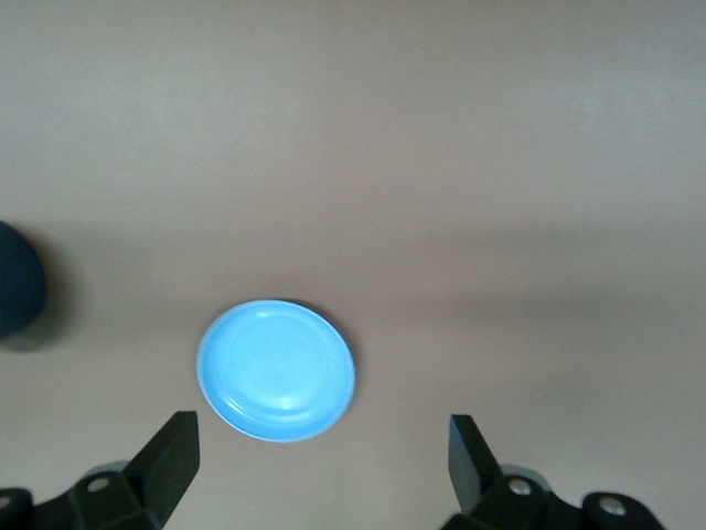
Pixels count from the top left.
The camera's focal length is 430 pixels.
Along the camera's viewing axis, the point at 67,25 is 471 mm out.
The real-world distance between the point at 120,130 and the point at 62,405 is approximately 386 mm.
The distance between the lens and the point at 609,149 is 482 mm.
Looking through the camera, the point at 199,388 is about 572 mm away.
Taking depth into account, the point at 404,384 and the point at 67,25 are 578 mm apart.
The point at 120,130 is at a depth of 496 mm.
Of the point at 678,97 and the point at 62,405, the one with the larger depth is the point at 62,405.
